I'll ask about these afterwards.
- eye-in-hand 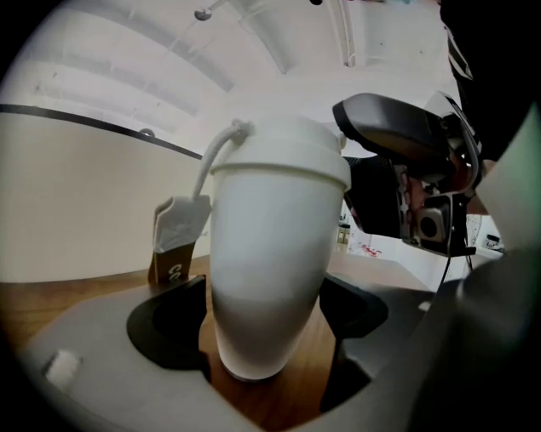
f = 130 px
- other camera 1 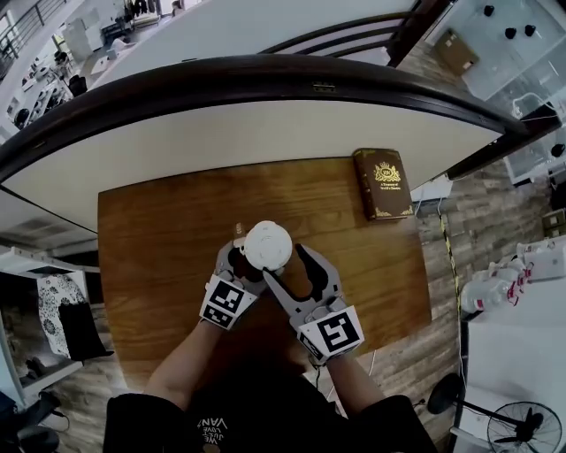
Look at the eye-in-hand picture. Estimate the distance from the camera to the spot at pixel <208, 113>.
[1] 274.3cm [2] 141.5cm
[1]
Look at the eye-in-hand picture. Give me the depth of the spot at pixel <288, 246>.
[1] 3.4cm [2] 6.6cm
[2]
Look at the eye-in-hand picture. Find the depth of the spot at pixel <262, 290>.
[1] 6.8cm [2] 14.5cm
[1]
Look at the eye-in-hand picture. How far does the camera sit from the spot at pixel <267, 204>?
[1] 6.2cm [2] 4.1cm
[1]
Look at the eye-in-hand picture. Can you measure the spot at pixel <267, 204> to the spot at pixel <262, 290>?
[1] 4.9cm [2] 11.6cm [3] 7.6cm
[1]
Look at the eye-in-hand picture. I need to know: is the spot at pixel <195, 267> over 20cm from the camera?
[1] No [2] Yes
[2]
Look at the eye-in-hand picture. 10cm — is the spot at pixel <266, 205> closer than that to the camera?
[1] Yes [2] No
[1]
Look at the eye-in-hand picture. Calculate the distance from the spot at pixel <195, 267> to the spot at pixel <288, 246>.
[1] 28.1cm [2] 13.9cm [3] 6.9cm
[1]
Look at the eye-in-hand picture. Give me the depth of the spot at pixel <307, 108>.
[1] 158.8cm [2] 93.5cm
[1]
